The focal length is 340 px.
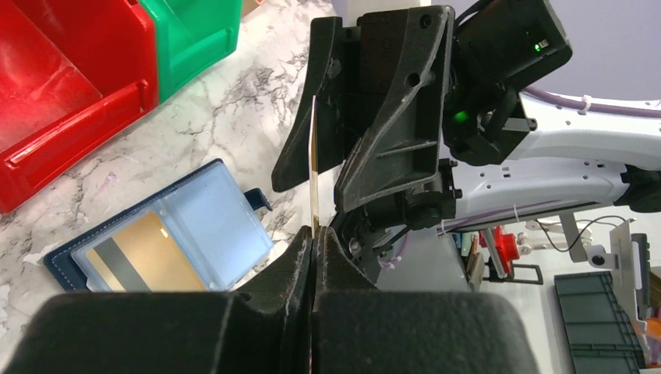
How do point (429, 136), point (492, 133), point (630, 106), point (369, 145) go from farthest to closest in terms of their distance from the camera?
point (630, 106) → point (492, 133) → point (429, 136) → point (369, 145)

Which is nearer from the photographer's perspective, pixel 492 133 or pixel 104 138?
pixel 104 138

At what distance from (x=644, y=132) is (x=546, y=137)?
9.7 centimetres

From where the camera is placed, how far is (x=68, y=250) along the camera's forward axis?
0.669 feet

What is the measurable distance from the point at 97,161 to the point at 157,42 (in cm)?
9.4

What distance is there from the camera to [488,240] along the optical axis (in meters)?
1.393

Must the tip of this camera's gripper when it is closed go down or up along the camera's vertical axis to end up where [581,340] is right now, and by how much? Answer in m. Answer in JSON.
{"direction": "down", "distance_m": 0.981}

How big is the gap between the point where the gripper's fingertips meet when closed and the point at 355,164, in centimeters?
4.6

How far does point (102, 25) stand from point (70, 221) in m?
0.126

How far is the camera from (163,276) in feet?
0.801

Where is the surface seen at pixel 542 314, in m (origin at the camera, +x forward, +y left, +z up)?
(2.418, -1.512, -0.893)

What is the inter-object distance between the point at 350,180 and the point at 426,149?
66 millimetres

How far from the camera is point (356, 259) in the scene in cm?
48.0

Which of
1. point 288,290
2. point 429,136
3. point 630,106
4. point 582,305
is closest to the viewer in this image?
point 288,290

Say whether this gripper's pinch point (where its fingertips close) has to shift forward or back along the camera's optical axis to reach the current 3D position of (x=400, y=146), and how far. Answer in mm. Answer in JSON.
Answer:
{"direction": "forward", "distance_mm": 49}

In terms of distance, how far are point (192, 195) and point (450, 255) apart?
0.747 metres

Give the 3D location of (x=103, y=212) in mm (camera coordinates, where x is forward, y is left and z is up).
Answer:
(232, 160, -15)

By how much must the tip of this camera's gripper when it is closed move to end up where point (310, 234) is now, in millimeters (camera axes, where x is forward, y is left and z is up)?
(-17, 2, 2)

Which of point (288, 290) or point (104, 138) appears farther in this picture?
point (104, 138)

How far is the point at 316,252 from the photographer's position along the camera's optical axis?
0.109 m

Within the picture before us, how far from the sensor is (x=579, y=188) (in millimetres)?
402

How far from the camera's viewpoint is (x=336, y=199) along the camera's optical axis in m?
0.172

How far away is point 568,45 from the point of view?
23.9 cm

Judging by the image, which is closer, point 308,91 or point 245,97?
point 308,91

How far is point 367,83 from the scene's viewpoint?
0.744 ft

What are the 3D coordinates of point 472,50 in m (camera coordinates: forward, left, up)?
(0.245, -0.102, 0.103)

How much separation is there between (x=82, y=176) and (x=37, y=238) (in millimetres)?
48
